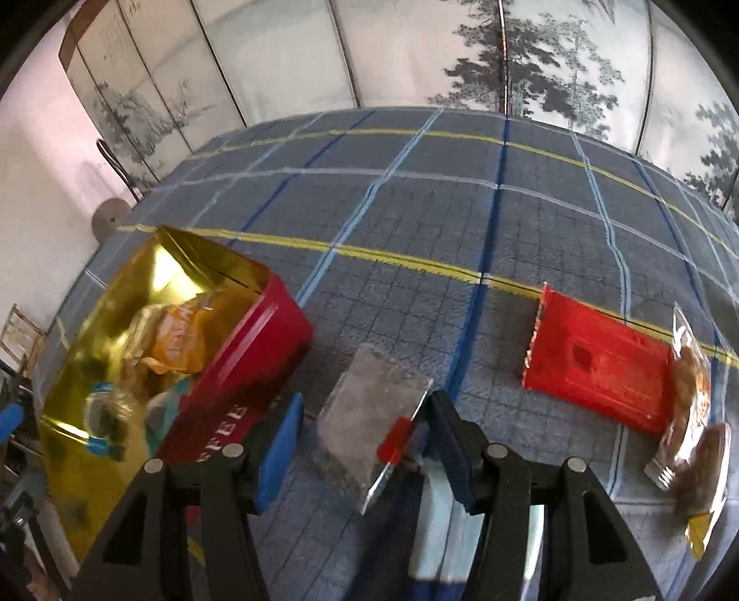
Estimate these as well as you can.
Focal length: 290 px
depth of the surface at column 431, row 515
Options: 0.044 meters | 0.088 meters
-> 0.088 meters
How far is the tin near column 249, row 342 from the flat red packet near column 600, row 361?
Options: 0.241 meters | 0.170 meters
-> 0.170 meters
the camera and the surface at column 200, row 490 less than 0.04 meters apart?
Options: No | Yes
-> No
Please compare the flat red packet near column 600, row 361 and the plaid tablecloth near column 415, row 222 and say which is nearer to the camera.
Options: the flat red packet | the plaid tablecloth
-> the flat red packet
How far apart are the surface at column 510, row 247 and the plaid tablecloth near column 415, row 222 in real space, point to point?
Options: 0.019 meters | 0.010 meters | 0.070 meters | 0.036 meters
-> 0.070 meters
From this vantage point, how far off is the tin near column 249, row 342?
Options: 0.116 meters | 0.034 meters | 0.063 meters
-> 0.116 meters
